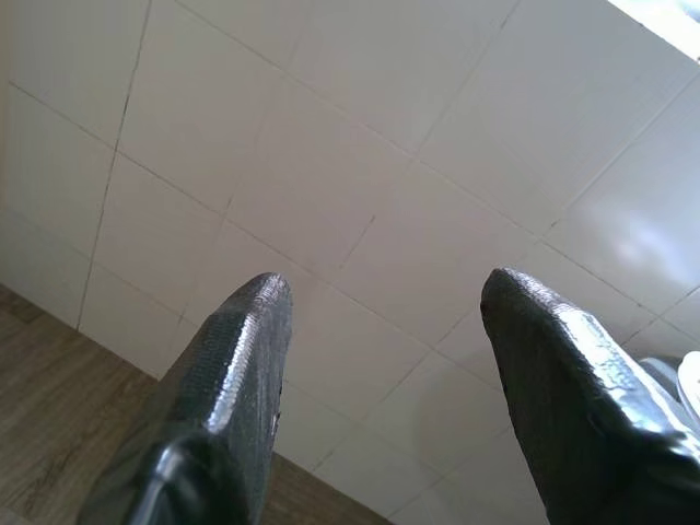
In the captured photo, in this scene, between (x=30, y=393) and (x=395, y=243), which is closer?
(x=395, y=243)

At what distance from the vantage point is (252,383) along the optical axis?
66mm

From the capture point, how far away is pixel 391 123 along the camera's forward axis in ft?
1.84

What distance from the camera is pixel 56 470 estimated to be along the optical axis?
0.76 metres

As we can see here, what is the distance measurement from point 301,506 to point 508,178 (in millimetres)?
762

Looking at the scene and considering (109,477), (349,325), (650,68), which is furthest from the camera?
(349,325)

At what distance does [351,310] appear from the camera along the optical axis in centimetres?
73.2

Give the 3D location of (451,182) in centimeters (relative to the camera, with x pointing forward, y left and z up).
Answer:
(57.7, -13.1, 9.6)

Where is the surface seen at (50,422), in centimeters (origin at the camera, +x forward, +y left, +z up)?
(81.6, 54.7, -30.4)

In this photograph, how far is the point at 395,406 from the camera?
818mm

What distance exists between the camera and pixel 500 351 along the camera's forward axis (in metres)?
0.10

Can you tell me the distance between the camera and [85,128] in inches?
28.00

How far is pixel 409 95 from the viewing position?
0.54m

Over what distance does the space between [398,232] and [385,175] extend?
0.09 metres

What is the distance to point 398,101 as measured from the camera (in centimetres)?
54.6

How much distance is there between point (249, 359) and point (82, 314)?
40.68 inches

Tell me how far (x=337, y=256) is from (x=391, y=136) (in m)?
0.20

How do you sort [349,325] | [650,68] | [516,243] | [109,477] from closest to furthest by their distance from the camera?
[109,477]
[650,68]
[516,243]
[349,325]

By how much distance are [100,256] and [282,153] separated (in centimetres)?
46.6

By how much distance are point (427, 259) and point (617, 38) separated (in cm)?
33.7

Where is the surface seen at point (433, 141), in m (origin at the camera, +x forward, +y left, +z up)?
(0.558, -0.105, 0.144)

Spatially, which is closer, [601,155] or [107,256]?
[601,155]

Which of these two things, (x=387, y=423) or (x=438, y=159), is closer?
(x=438, y=159)
